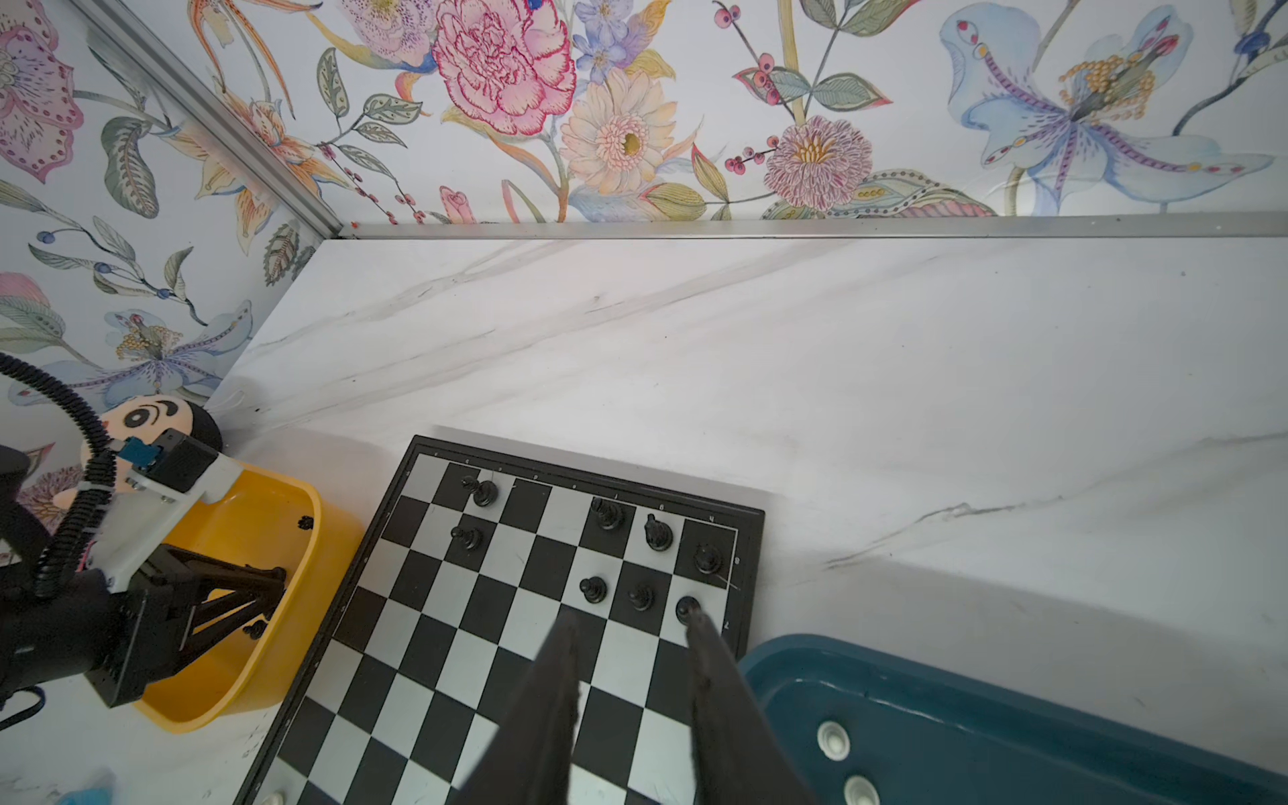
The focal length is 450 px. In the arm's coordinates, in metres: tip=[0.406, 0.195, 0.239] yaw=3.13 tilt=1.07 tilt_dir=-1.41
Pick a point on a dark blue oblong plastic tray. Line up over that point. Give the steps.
Dark blue oblong plastic tray: pixel (950, 739)
Going straight down, the gripper lands at: (730, 674)
Error right in the picture ~ 0.108 m
Error up in the picture ~ -0.028 m
Picture right, in the arm's axes = (cos(yaw), sin(yaw)) = (cos(3.13), sin(3.13)) = (-1.000, 0.012)
Picture up, in the arm's axes = (-sin(yaw), cos(yaw)) = (-0.012, -1.000)
Move = error right * picture right + error up * picture up = 0.108 * (-1.000, 0.012) + (-0.028) * (-0.012, -1.000) = (-0.108, 0.029) m
Target = tip + move = (0.406, 0.195) + (-0.108, 0.029) = (0.298, 0.224) m
Length of the move = sqrt((-0.108)**2 + 0.029**2) = 0.112 m
Lined up before the move (within 0.02 m)? 0.112 >= 0.02, so no
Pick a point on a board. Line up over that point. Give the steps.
Board: pixel (440, 616)
Going straight down, the gripper lands at: (730, 674)
Error right in the picture ~ -0.202 m
Error up in the picture ~ 0.037 m
Picture right, in the arm's axes = (cos(yaw), sin(yaw)) = (cos(3.13), sin(3.13)) = (-1.000, 0.012)
Picture up, in the arm's axes = (-sin(yaw), cos(yaw)) = (-0.012, -1.000)
Move = error right * picture right + error up * picture up = -0.202 * (-1.000, 0.012) + 0.037 * (-0.012, -1.000) = (0.202, -0.039) m
Target = tip + move = (0.406, 0.195) + (0.202, -0.039) = (0.608, 0.156) m
Length of the move = sqrt(0.202**2 + (-0.039)**2) = 0.206 m
Lined up before the move (within 0.02 m)? 0.206 >= 0.02, so no
